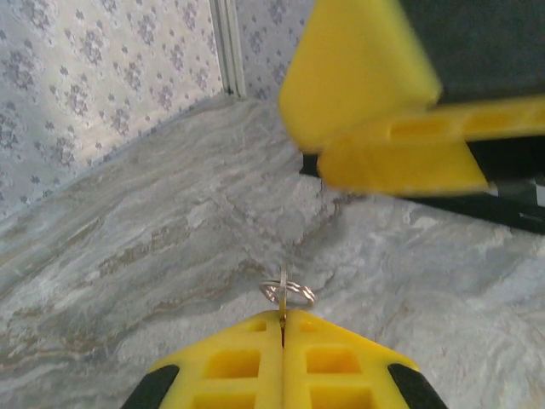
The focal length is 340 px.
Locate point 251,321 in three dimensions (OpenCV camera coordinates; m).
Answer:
(-0.006, 0.029, 0.082)

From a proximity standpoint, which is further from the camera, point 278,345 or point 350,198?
point 350,198

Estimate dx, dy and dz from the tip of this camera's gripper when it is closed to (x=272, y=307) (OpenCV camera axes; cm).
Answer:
(-0.5, 6.8, 24.6)

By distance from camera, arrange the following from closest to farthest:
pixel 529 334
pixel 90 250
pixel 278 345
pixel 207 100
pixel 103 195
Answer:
pixel 278 345 → pixel 529 334 → pixel 90 250 → pixel 103 195 → pixel 207 100

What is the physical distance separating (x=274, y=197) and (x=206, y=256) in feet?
0.431

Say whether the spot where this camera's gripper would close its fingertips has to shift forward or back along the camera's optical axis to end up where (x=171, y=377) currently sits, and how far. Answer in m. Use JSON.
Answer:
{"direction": "back", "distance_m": 0.034}

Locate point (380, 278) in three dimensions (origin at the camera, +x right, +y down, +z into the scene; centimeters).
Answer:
(11.1, 7.8, 35.8)

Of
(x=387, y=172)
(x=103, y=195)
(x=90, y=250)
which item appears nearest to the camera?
(x=387, y=172)

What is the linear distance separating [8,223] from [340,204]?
1.519 ft

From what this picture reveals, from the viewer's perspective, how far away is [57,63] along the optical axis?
1.623 feet

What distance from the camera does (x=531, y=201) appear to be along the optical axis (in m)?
0.380

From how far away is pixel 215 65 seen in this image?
0.785 metres

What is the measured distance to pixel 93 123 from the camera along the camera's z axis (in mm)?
568

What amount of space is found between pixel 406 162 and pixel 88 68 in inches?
22.67

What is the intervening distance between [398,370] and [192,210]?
0.424 meters

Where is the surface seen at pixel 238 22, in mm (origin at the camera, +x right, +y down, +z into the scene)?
(-84, -407, 741)

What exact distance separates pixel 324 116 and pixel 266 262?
329 millimetres

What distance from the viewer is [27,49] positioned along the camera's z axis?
1.504ft

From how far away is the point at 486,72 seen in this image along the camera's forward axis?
47 millimetres

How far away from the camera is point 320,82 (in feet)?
0.215

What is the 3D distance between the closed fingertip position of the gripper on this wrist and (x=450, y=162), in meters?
0.093

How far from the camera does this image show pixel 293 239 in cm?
41.0

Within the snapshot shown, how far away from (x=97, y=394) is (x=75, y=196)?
31.9 cm

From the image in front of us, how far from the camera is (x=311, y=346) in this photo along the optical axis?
2.75 inches

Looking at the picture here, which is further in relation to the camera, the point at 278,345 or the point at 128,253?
the point at 128,253

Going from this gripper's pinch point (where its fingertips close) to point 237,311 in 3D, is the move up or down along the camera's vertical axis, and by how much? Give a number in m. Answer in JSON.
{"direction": "down", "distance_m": 0.072}

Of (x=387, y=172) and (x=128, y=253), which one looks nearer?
(x=387, y=172)
